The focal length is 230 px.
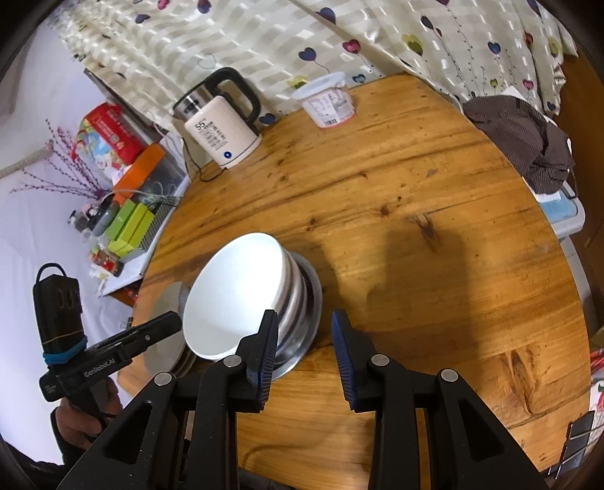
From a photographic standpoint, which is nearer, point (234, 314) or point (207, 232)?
point (234, 314)

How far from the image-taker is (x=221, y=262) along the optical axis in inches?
7.98

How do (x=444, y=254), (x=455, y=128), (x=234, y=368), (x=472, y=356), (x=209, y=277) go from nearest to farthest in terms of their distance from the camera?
1. (x=234, y=368)
2. (x=472, y=356)
3. (x=444, y=254)
4. (x=209, y=277)
5. (x=455, y=128)

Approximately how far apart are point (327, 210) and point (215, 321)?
181 millimetres

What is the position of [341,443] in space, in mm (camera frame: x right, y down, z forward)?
(31, 144, 133)

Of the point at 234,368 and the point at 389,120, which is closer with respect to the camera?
the point at 234,368

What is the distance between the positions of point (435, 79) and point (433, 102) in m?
0.307

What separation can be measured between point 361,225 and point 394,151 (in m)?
0.131

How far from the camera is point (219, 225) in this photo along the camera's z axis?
1.349 ft

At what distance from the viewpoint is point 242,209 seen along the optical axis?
393mm

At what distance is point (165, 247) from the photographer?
53.2 centimetres

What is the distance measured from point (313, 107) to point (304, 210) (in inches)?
8.93

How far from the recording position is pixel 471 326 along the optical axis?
5.20 inches

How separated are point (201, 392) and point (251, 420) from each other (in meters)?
0.168

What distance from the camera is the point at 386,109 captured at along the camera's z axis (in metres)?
0.348

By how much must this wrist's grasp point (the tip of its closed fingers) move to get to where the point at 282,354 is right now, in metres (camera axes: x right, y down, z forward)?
(-0.014, 0.032, 0.022)

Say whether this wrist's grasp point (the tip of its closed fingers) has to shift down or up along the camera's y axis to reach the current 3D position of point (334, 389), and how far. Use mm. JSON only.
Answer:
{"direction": "down", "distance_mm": 71}

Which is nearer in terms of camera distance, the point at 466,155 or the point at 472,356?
the point at 472,356

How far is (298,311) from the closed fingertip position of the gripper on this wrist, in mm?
27

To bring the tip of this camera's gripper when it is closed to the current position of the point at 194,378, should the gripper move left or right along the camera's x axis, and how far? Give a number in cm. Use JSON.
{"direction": "left", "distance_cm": 4.0}

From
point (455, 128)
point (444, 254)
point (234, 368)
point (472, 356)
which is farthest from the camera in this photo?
point (455, 128)

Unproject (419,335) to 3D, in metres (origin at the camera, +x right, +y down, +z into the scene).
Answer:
(0.089, 0.060, 0.153)

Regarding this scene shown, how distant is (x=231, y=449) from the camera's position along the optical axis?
4.3cm

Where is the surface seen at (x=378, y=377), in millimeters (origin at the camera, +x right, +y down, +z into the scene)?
(27, 43, 71)

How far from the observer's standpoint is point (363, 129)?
34.3 centimetres

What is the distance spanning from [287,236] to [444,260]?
0.611 ft

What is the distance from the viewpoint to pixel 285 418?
16.7cm
